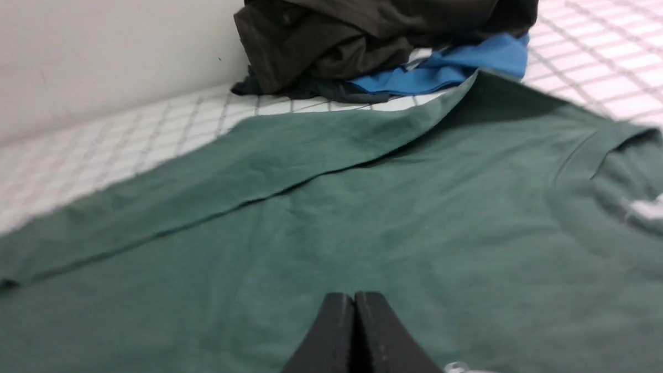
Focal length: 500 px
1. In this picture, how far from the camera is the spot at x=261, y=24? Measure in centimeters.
about 63.7 cm
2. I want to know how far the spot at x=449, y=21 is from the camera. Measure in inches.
about 22.4 in
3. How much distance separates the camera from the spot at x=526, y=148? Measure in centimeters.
about 41.9 cm
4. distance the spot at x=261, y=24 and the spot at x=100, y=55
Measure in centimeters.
about 28.2 cm
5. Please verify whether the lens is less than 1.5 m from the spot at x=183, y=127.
yes
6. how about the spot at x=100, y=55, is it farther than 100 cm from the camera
no
